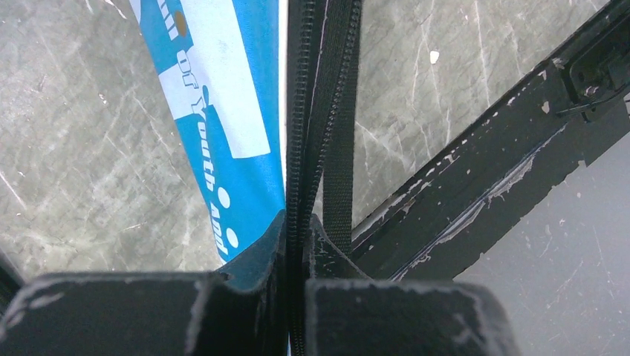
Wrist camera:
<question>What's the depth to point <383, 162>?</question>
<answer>Somewhere near 28.3 cm.</answer>
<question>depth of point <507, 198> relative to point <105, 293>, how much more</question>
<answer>Approximately 28.8 cm.</answer>
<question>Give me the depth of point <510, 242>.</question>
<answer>Roughly 33.6 cm from the viewpoint.</answer>
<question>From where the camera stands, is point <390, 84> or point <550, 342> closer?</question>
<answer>Point <390, 84> is closer to the camera.</answer>
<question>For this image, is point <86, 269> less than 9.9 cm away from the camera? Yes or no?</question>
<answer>No.</answer>
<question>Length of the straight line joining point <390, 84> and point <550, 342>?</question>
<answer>Around 38.1 cm, point to point.</answer>
